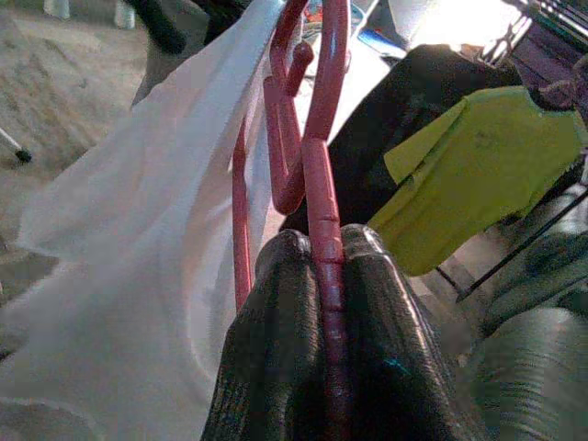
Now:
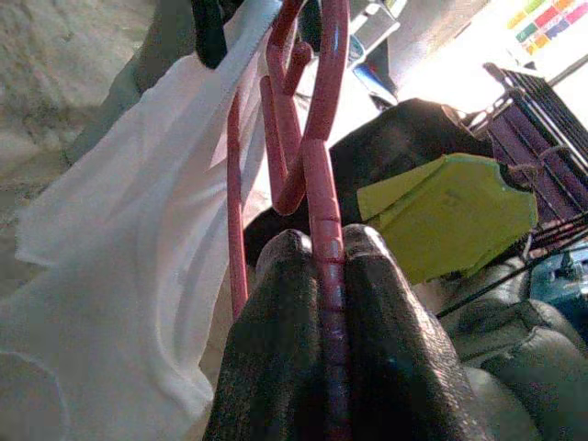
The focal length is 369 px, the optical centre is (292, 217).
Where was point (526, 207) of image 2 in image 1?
[572, 127]
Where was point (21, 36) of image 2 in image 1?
[43, 94]
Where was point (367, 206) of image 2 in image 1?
[397, 169]
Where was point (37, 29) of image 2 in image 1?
[55, 84]
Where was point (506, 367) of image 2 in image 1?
[587, 302]
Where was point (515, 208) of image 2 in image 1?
[559, 131]
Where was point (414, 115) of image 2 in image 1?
[426, 63]
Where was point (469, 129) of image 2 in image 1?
[491, 62]
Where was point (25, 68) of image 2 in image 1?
[53, 122]
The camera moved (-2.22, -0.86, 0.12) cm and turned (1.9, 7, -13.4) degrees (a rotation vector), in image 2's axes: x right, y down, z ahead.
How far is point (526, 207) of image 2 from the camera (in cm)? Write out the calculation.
In image 1: (572, 127)
Lens distortion: small
With the camera's turn undone = (572, 127) rotated by (-1.9, -7, 13.4) degrees = (516, 203)
Shift in x = 516 - 526 = -10 px
Pixels from centre = 516 - 292 = 224 px
Depth = (focal length * move right - pixels from centre * move ahead) / shift = (369 * (-2.22) - 224 * 0.12) / (-10) = (-819.18 - 26.88) / (-10) = -846.06 / (-10) = 84.6 cm
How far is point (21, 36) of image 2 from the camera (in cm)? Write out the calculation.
In image 1: (43, 94)
Lens distortion: small
With the camera's turn undone = (43, 94) rotated by (-1.9, -7, 13.4) degrees = (14, 33)
Shift in x = 14 - 21 = -7 px, too small to triangulate
Depth ≈ 107.0 cm
